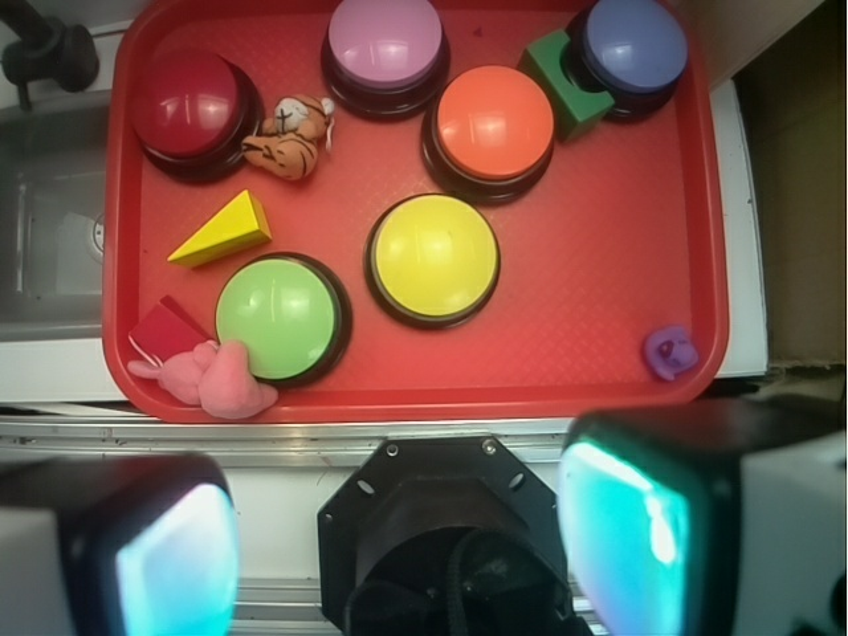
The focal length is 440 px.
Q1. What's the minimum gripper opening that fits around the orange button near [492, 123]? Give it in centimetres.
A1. around 7.4 centimetres

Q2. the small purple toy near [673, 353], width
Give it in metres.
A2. around 0.031 metres

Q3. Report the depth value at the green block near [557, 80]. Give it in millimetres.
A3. around 265 millimetres

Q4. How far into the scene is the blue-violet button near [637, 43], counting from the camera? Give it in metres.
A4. around 0.258 metres

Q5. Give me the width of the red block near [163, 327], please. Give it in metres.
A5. around 0.035 metres

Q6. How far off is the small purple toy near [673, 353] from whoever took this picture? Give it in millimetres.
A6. around 269 millimetres

